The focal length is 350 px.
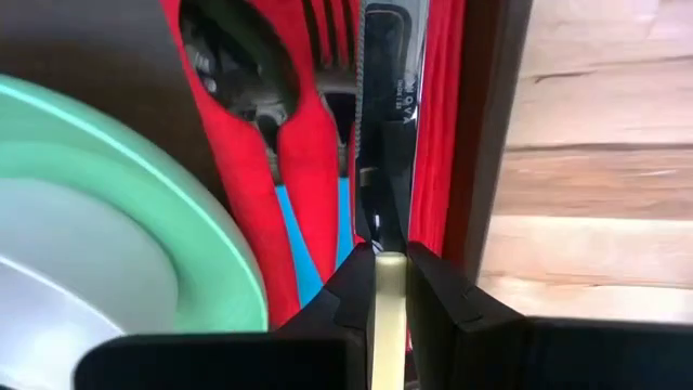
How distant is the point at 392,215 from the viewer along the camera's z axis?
9.9 cm

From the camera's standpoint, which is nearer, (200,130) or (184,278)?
(200,130)

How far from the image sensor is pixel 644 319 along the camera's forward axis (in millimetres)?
229

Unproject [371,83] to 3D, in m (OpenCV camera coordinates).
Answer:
(0.004, -0.027, 0.085)

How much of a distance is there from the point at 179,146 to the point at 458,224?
15.5cm

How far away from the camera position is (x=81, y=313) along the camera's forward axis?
269mm

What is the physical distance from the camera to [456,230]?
18.1cm

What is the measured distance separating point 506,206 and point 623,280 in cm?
9.6

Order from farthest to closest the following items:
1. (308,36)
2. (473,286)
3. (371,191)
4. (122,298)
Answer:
(122,298), (308,36), (371,191), (473,286)

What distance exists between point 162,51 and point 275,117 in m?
0.06

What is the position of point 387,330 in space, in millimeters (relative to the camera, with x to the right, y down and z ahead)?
(9, 38, 99)

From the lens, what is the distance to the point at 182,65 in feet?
0.53

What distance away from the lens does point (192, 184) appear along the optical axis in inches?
6.46

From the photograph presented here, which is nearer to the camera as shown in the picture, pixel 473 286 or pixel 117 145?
pixel 473 286

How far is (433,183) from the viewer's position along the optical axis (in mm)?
166

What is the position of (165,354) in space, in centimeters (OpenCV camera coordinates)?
(-1.9, 1.6, 3.4)

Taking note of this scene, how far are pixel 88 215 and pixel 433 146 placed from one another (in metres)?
0.18

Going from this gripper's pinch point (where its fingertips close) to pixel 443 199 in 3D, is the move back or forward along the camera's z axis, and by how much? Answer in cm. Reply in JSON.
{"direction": "forward", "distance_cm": 6.3}

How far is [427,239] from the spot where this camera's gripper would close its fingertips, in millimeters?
84

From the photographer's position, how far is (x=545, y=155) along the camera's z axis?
0.17 metres

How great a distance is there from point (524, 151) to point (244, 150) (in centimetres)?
13.6

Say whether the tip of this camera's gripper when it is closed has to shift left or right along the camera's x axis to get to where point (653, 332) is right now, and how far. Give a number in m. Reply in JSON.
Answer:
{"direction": "right", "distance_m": 0.019}

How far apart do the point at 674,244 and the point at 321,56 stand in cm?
20.9

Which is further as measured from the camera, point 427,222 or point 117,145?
point 427,222

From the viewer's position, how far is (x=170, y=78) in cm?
16.7

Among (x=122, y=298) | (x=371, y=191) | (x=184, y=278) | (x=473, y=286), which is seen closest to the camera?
(x=473, y=286)

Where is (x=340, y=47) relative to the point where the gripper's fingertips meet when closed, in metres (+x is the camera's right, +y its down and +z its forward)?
(-0.016, -0.078, 0.030)
